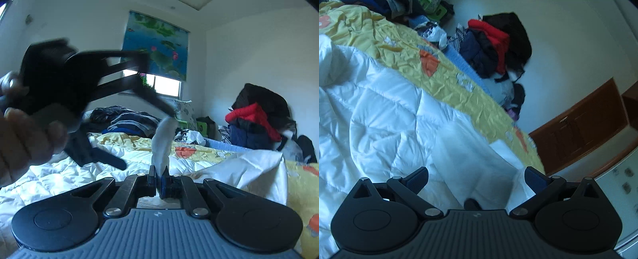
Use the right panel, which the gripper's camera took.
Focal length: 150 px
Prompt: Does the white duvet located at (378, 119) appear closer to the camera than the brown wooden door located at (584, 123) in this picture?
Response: yes

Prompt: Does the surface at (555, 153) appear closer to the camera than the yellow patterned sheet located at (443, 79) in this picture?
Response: no

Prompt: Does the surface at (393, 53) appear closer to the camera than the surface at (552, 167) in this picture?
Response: yes

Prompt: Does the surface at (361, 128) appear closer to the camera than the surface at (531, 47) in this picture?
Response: yes

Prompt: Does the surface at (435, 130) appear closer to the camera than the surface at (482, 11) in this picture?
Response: yes

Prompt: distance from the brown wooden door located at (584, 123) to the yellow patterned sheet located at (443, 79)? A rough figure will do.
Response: About 2.24m apart.

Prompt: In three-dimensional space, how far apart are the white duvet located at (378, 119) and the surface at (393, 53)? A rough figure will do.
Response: I'd say 0.22m.

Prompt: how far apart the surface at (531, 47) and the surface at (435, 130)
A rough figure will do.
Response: It's about 1.87m.

